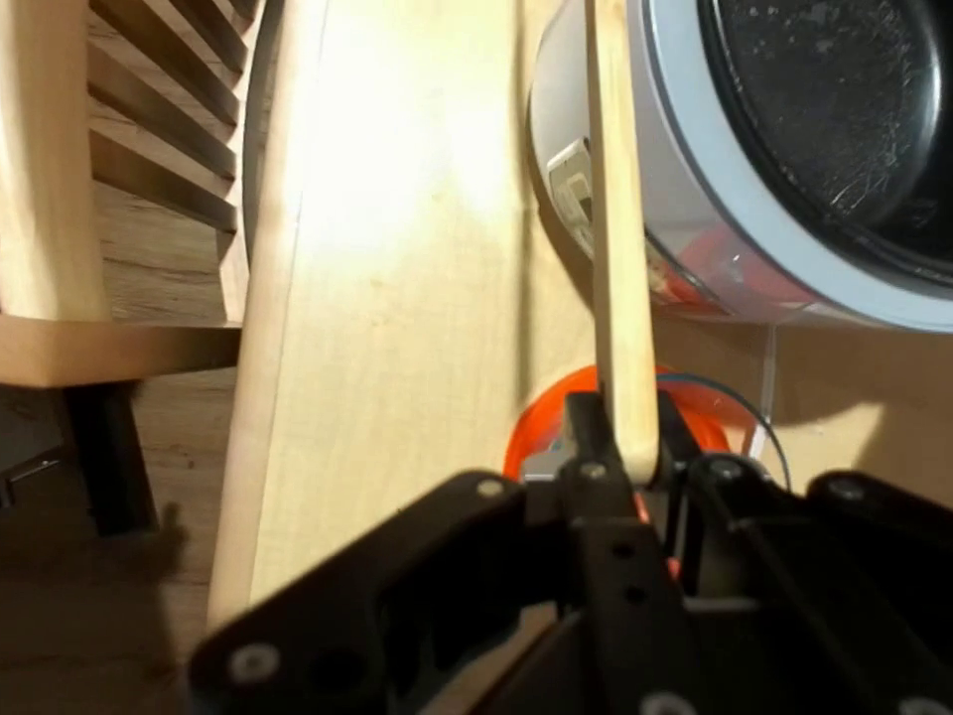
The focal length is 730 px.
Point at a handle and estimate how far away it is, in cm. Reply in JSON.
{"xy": [620, 238], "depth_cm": 16.6}
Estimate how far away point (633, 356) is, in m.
0.156
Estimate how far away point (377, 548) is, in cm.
10.5
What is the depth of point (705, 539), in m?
0.122
